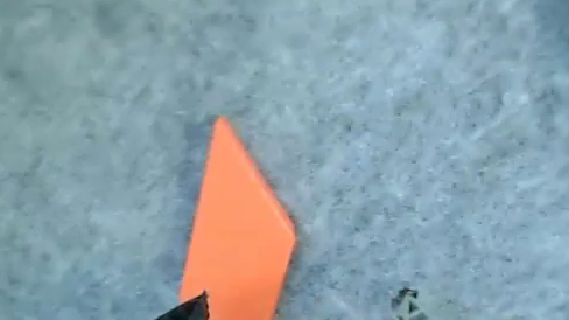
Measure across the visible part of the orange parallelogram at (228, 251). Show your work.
True size ≈ 2.5 cm
Edges: (189, 243), (289, 264)
Size in the image = √((289 - 189)² + (264 - 243)²) = 102 px
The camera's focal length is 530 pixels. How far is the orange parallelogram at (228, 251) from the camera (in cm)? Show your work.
Depth = focal length · true size / size in the image = 530 · 2.5 / 102 = 13.0 cm
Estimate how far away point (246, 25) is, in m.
0.121
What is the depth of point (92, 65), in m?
0.126
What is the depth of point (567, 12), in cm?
11.6
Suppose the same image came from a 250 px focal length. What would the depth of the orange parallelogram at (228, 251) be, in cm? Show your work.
Depth = focal length · true size / size in the image = 250 · 2.5 / 102 = 6.1 cm
